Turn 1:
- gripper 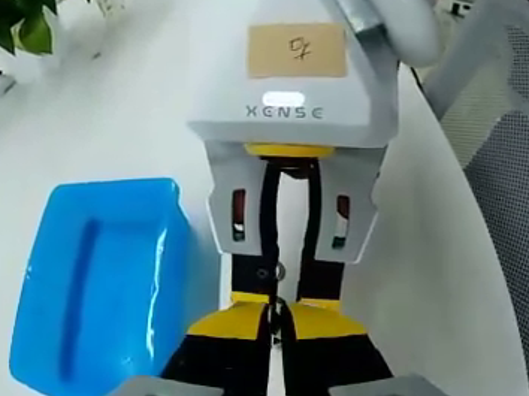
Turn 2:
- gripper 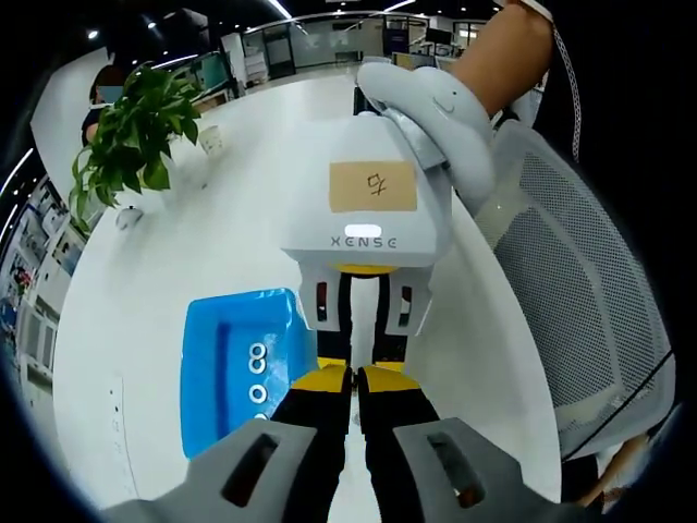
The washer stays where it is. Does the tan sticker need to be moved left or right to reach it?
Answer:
left
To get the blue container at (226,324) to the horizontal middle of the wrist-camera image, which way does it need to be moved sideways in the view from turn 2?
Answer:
right
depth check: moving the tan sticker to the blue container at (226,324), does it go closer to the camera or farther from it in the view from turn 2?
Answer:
farther
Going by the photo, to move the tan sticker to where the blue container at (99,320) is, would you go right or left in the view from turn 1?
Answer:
left
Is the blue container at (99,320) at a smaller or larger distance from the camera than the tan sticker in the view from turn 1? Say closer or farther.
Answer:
farther
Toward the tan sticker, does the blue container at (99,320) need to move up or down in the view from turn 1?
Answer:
up
